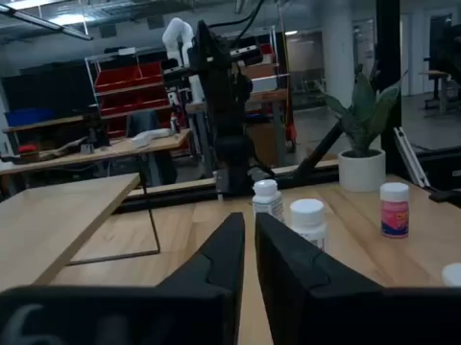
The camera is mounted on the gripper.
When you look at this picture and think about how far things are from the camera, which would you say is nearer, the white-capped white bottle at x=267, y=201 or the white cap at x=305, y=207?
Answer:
white cap
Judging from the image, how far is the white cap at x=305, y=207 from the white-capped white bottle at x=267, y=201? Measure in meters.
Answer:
0.142
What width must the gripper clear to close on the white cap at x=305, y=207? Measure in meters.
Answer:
0.040
